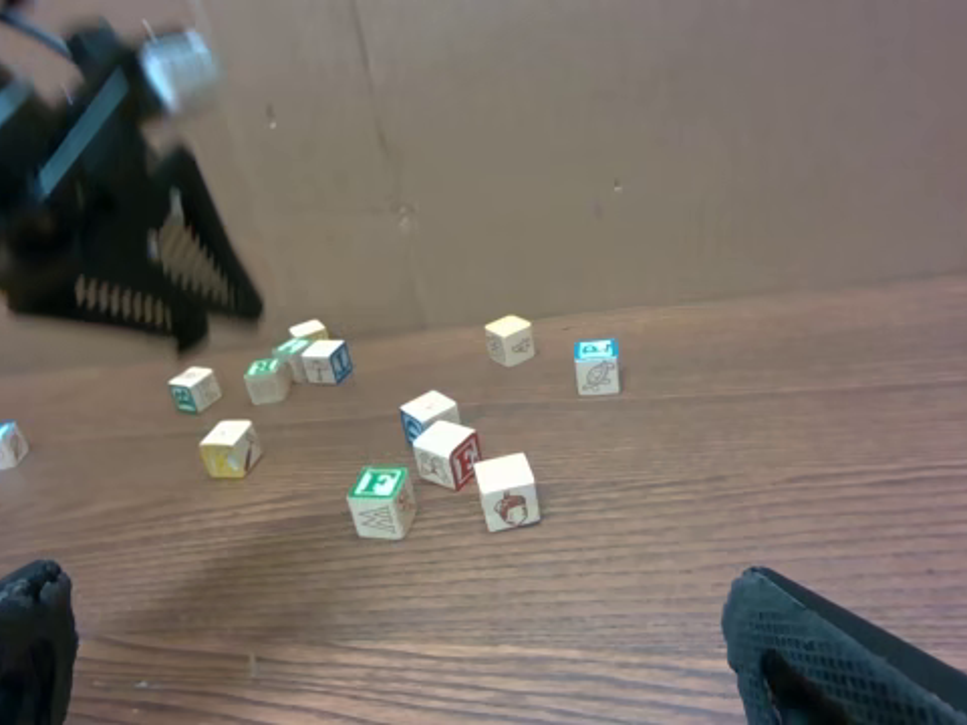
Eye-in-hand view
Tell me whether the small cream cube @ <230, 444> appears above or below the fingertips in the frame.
above
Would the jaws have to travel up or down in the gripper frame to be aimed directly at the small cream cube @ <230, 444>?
down
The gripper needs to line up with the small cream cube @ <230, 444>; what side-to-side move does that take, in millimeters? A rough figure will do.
left: 135 mm
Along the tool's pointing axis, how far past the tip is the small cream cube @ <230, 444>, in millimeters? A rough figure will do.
roughly 331 mm
